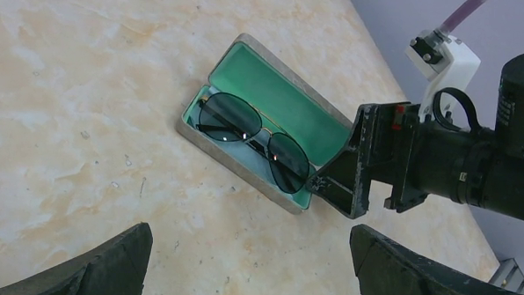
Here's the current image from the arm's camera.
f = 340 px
So if I just push forward from here, do I pass within 2.1 centimetres of the case at (249, 71)?
no
Forward gap along the approach axis between gripper tips and the case at (249, 71)? Reply in plain English.
In the gripper's forward direction, the gap from the tips to the case at (249, 71) measures 21.5 centimetres.
